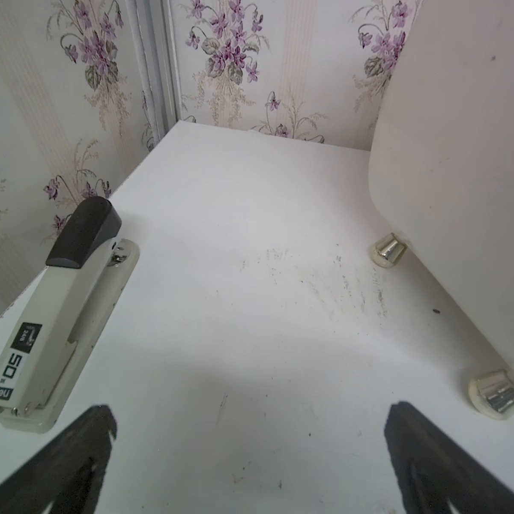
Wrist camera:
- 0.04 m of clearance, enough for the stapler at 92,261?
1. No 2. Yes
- 1
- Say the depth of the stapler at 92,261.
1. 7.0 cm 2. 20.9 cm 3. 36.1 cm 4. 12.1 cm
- 2
